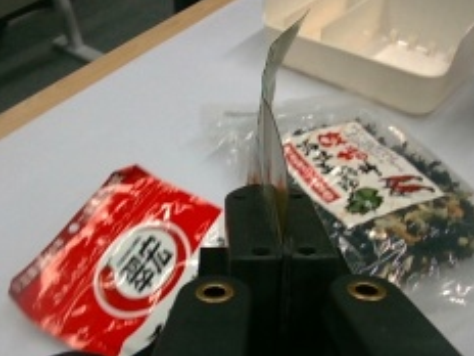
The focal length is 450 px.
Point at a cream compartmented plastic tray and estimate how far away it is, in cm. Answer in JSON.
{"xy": [389, 46], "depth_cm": 54.8}
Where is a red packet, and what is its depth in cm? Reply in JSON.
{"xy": [95, 291], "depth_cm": 33.1}
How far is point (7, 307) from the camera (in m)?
0.34
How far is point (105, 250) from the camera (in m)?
0.35
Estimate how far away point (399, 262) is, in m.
0.32
